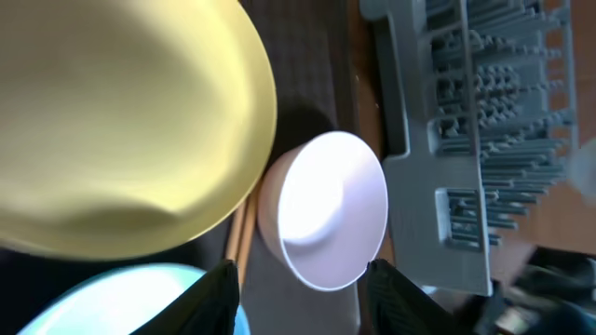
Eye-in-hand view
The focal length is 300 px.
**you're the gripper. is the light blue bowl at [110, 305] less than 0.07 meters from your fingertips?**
no

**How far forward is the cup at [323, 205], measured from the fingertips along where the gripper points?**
About 16.7 centimeters along the axis.

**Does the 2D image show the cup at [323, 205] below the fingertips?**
No.

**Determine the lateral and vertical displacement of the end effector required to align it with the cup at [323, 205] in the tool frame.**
The in-plane displacement from the gripper axis to the cup at [323, 205] amounts to 2.2 centimeters right and 8.3 centimeters down.

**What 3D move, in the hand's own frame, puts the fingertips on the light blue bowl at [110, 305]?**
You'd move 10.6 centimeters left, 7.2 centimeters down and 4.6 centimeters forward.

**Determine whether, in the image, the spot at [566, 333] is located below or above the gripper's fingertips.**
In the image, the spot at [566, 333] is below the gripper's fingertips.

